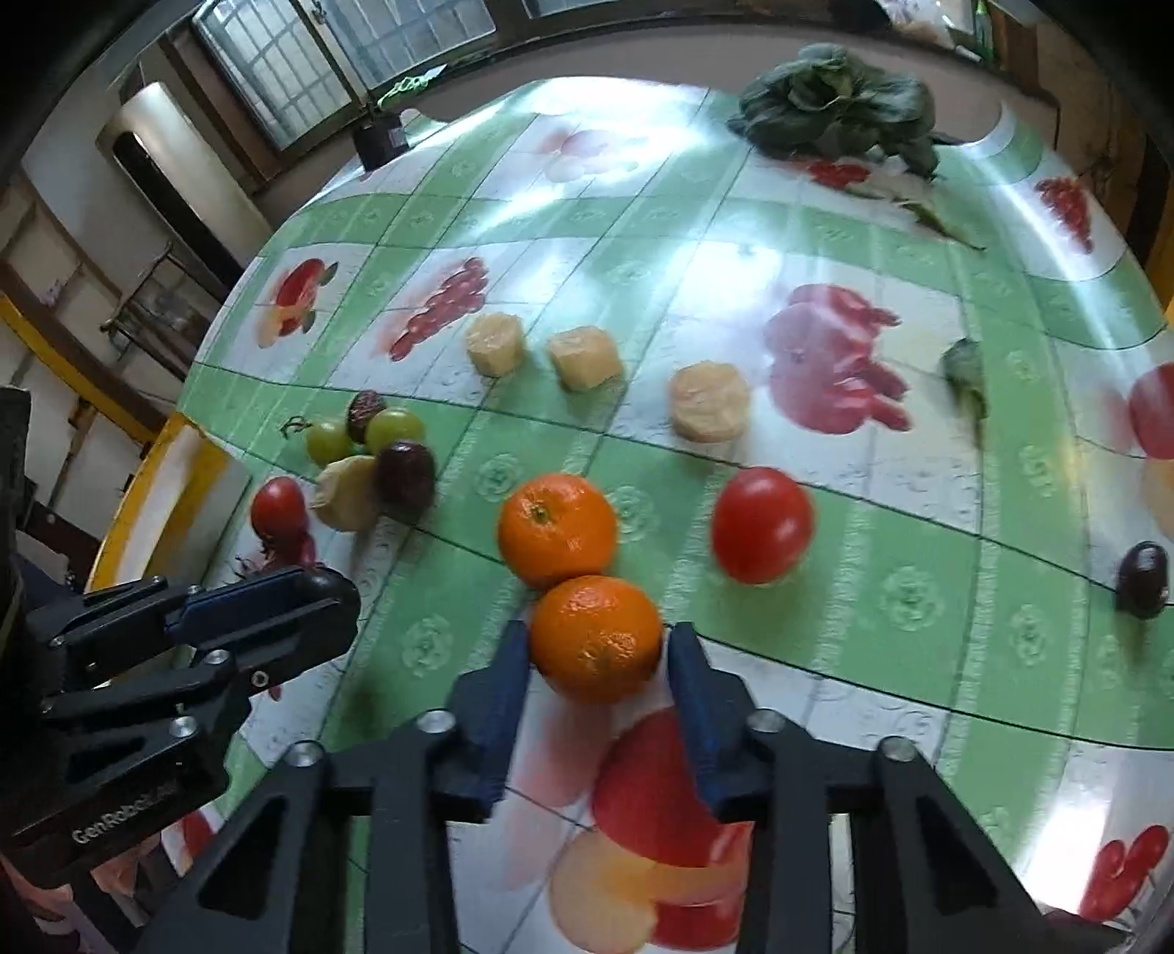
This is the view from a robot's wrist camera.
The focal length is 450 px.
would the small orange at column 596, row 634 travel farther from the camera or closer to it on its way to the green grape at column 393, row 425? farther
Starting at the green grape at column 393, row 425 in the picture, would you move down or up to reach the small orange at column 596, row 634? down
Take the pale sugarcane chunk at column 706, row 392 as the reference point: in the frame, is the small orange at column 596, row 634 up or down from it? down
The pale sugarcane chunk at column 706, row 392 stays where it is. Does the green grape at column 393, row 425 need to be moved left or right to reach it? right
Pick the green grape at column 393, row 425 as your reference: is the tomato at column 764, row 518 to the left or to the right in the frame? right
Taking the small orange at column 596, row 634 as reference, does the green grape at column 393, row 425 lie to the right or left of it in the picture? left
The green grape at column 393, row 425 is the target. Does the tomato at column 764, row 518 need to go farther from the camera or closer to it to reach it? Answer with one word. farther
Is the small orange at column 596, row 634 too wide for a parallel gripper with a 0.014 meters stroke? yes
